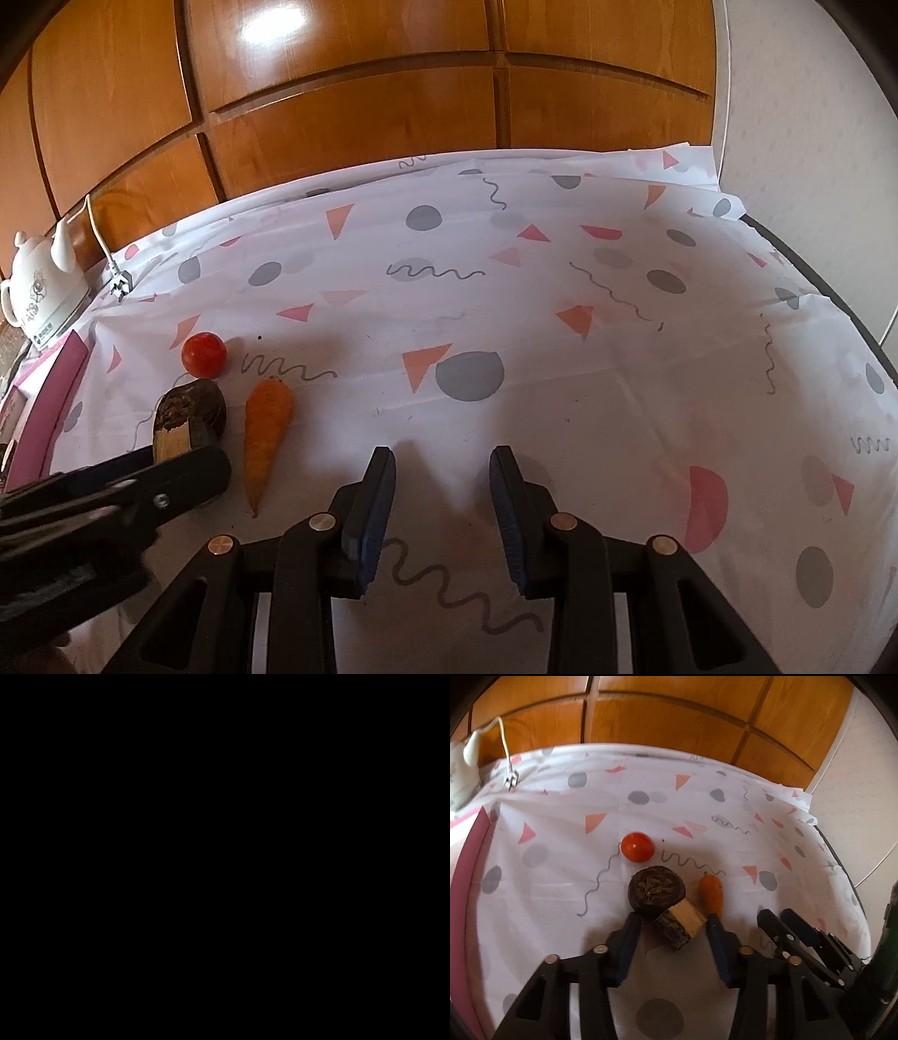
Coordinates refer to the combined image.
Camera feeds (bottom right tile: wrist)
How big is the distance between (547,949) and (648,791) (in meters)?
0.23

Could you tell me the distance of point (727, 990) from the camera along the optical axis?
10.3 centimetres

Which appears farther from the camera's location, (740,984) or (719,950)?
(719,950)

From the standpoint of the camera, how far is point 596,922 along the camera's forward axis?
0.11 m

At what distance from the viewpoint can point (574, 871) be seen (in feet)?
0.43

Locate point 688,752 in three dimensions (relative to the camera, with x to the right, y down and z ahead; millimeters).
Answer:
(39, -291, 349)

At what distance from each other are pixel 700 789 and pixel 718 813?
0.05 metres

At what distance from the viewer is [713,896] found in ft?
0.45

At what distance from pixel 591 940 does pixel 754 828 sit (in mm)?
275

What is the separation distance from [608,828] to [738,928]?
16.3 cm

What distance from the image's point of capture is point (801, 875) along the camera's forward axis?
0.720ft

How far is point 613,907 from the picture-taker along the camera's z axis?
0.407 feet

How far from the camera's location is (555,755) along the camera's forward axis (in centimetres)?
23.8

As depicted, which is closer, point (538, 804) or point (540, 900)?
point (540, 900)

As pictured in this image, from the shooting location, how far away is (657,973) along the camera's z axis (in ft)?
0.34

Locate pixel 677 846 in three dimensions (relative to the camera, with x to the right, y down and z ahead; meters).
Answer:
(0.006, -0.027, 0.182)

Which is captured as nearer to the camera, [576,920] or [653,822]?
[576,920]
